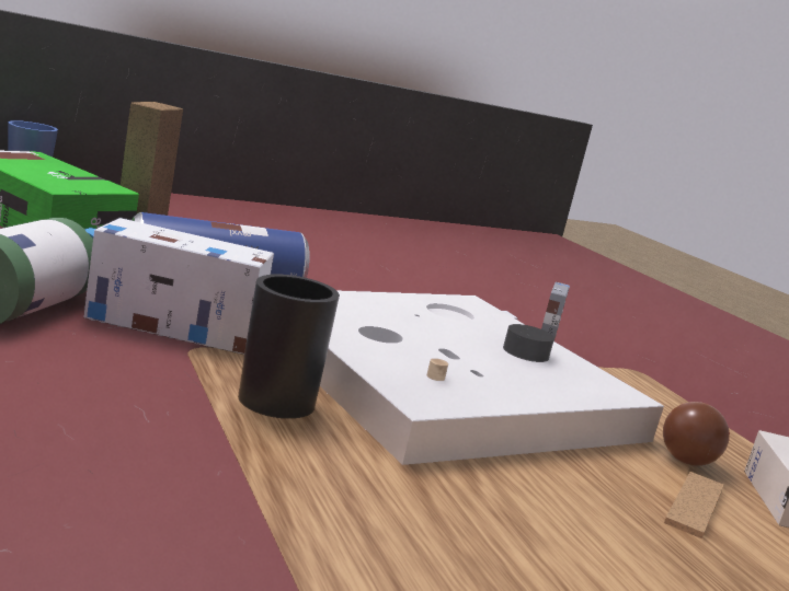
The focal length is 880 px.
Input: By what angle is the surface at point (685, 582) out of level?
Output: 0°
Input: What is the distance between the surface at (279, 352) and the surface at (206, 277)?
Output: 10.7 cm
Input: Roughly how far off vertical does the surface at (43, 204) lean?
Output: 0°
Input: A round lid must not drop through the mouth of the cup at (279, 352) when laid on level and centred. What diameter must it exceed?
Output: 4.0 cm
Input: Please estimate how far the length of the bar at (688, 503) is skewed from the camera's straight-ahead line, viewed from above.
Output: 25°
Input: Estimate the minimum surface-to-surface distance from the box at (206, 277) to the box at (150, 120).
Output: 17.3 cm
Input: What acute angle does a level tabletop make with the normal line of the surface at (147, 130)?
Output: 0°
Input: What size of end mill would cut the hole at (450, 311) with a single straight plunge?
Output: 3.8 cm
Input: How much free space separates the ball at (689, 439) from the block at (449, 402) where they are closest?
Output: 0.7 cm
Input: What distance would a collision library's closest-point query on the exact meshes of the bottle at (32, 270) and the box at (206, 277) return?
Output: 0.5 cm
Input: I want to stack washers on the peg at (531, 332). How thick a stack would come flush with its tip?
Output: 1.5 cm
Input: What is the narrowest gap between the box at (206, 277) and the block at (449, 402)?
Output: 0.7 cm
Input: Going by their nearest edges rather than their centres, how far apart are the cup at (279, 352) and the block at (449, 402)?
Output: 1.5 cm
